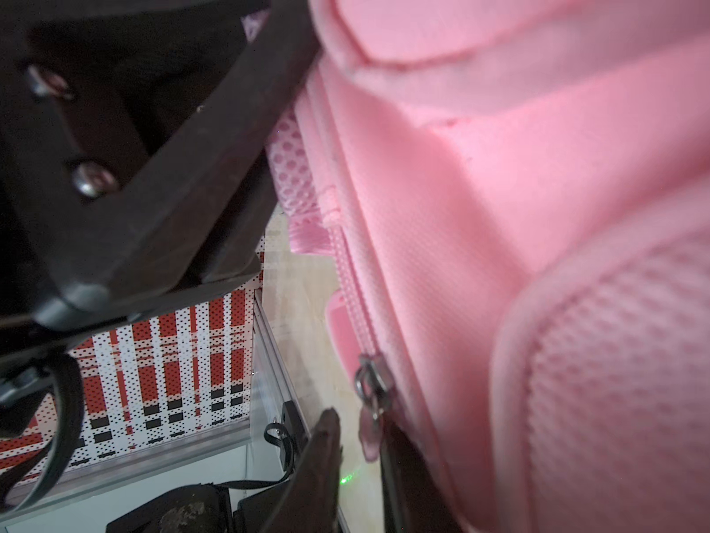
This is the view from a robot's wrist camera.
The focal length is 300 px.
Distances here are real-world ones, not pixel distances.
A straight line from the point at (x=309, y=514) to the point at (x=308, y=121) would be 8cm long.
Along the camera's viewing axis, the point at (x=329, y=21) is 6cm out.
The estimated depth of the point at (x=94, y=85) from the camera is 7cm.
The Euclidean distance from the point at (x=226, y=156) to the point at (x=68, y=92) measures 4cm.
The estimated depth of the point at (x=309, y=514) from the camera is 6cm.
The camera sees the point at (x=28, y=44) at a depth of 6cm.
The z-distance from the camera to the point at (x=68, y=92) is 6cm.
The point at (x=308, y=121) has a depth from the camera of 7cm.
